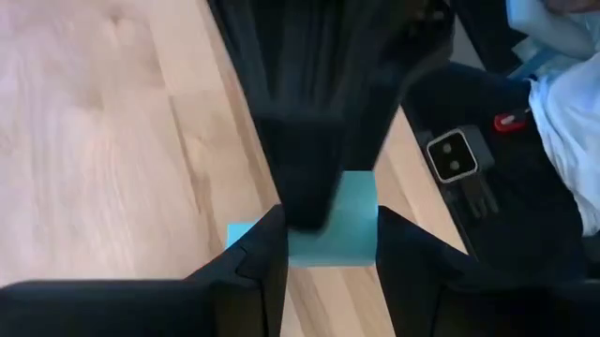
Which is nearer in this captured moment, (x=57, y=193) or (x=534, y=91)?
(x=57, y=193)

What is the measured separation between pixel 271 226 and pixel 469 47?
2320 millimetres

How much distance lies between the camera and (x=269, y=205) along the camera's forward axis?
0.246m

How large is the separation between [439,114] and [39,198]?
398 mm

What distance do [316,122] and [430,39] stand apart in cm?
6.8

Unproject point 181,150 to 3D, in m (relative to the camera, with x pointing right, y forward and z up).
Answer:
(-0.095, 0.237, 0.017)

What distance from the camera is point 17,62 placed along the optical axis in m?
0.218

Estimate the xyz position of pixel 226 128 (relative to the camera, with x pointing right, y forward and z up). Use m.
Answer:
(-0.064, 0.256, 0.036)

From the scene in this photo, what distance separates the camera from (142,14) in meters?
0.266

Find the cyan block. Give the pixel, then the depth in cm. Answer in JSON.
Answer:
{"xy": [352, 215], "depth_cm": 9.7}

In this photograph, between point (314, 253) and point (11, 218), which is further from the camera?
point (11, 218)

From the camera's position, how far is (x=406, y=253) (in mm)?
76

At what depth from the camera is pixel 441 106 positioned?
0.417 metres

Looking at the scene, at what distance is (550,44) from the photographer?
707 mm

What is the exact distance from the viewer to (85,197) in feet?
0.668

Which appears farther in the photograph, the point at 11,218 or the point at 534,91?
the point at 534,91

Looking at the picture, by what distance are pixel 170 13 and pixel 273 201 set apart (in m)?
0.197

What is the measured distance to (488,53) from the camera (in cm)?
187.7
